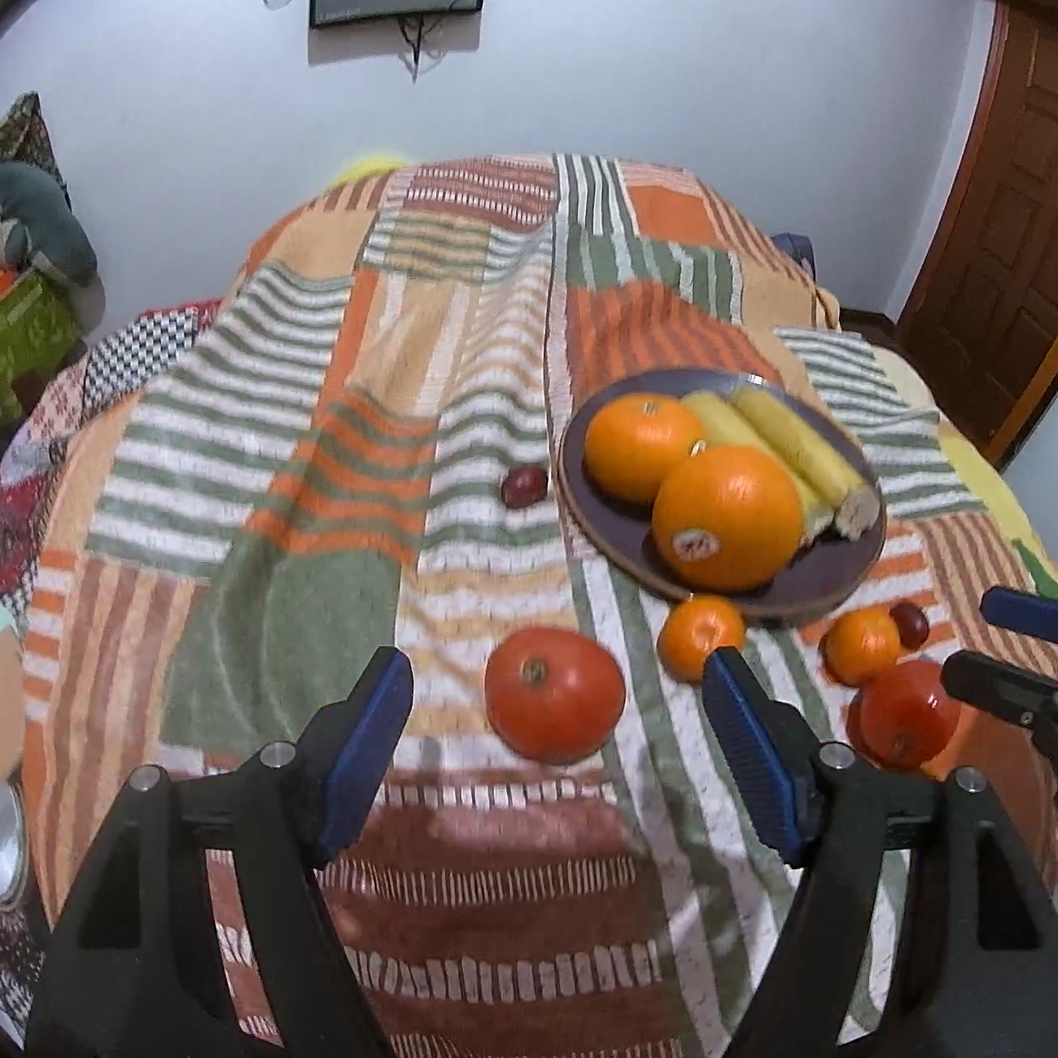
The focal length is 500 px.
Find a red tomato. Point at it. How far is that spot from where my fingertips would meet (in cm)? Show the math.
Where the fingertips would meet: at (559, 655), depth ~ 13.1 cm
Red tomato: at (556, 692), depth ~ 15.7 cm
Forward = object depth - fingertip depth = 15.7 - 13.1 = 2.6 cm
Right of the fingertips ~ -0.1 cm
Down from the fingertips ~ 2.0 cm
Straight-line distance = sqrt(forward**2 + right**2 + down**2) = sqrt(2.6**2 + (-0.1)**2 + 2.0**2) = 3.3 cm
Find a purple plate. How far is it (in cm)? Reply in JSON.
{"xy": [823, 574], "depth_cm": 23.0}
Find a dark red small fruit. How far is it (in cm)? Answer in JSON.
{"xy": [913, 626], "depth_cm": 20.9}
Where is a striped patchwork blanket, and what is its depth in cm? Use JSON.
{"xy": [289, 504], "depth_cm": 21.9}
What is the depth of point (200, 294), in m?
1.038
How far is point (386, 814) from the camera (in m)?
0.151
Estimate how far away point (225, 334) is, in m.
0.278
